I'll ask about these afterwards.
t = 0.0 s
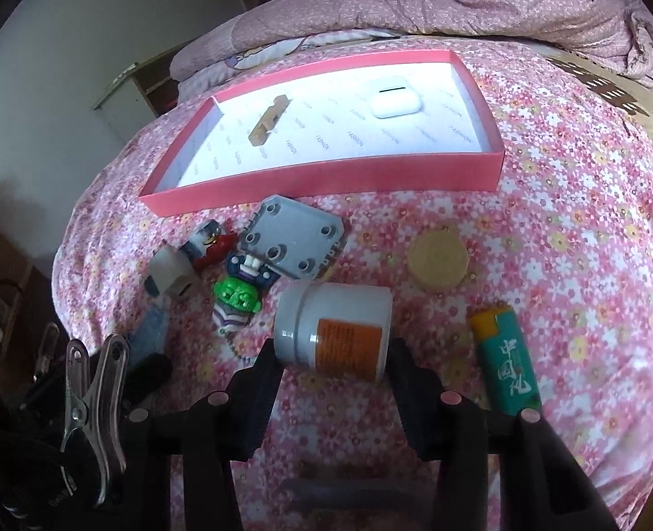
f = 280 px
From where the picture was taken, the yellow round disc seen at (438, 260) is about 12.8 centimeters away.
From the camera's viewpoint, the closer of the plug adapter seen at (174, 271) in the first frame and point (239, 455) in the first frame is point (239, 455) in the first frame.
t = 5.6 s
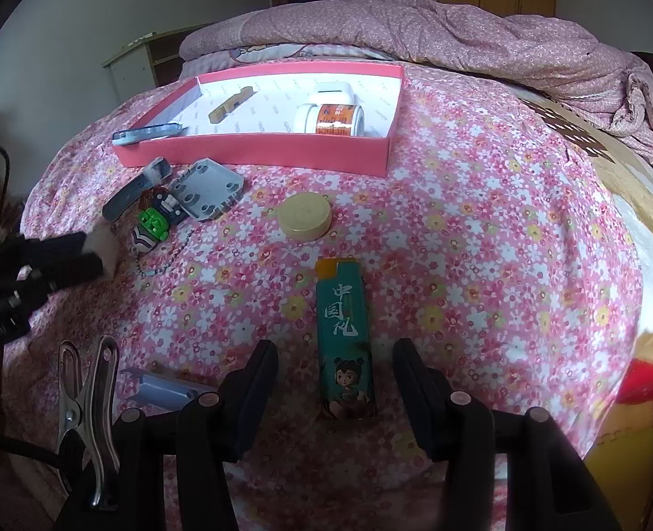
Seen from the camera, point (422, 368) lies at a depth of 8.9 centimeters.
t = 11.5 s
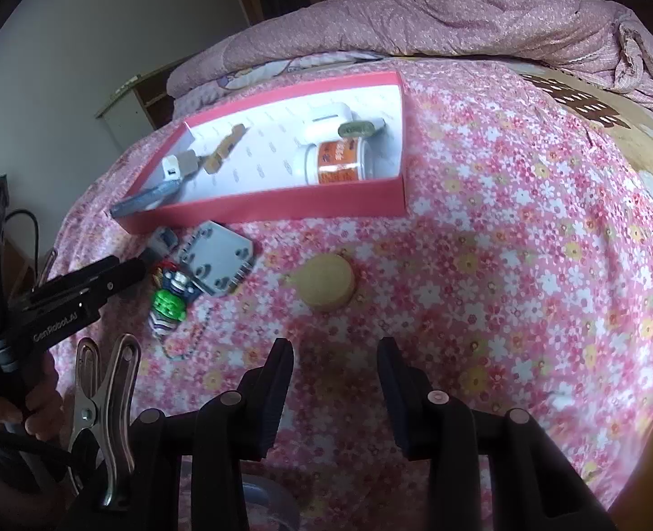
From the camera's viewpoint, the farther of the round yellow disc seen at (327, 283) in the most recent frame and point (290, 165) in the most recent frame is point (290, 165) in the most recent frame.
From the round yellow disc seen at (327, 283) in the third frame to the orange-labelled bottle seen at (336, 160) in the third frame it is 6.8 centimeters.
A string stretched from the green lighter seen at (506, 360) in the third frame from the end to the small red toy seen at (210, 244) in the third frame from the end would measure 18.0 centimeters.
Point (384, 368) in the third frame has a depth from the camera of 9.8 centimeters.
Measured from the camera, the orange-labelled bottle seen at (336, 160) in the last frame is 14.9 centimeters away.
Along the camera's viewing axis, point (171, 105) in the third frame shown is 122.8 centimeters out.
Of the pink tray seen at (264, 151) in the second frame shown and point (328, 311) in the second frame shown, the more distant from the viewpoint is the pink tray seen at (264, 151) in the second frame shown.
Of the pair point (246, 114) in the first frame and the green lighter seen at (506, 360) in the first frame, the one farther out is point (246, 114) in the first frame.
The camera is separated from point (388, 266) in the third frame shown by 14.9 centimeters.
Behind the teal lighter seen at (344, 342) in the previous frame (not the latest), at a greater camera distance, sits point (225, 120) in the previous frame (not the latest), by 13.7 centimeters.
